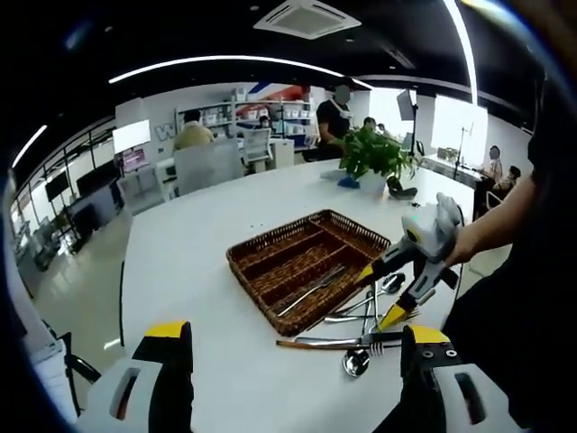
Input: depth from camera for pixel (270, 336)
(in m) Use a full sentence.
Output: Pixel (270, 336) sits 0.305 m from the camera.
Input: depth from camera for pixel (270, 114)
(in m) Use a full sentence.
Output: Pixel (270, 114) sits 3.480 m from the camera.
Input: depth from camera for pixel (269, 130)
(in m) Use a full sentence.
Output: Pixel (269, 130) sits 2.602 m from the camera.
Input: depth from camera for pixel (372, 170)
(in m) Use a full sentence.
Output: Pixel (372, 170) sits 0.787 m from the camera.
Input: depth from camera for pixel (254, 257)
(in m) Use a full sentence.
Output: Pixel (254, 257) sits 0.471 m from the camera.
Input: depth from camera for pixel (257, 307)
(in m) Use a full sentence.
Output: Pixel (257, 307) sits 0.356 m from the camera.
